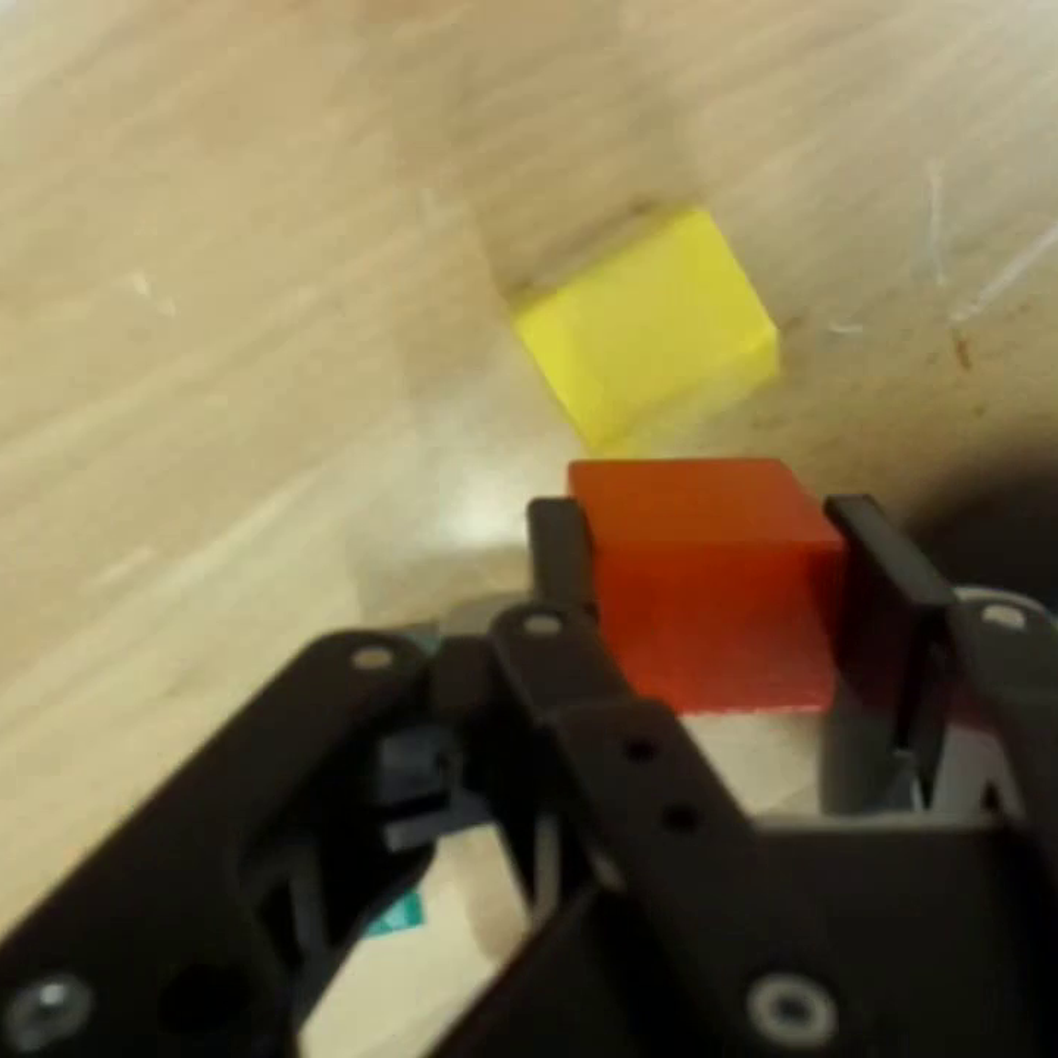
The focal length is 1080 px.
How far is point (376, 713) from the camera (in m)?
0.11
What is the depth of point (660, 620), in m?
0.15
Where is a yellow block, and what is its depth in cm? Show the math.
Pixel: (647, 335)
Endpoints: (555, 393), (748, 282)
Apparent size = √((748 - 555)² + (393 - 282)²) = 223 px
Real size ≈ 4.0 cm
Distance = focal length × real size / apparent size = 1080 × 4.0 / 223 = 19.4 cm
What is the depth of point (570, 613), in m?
0.13
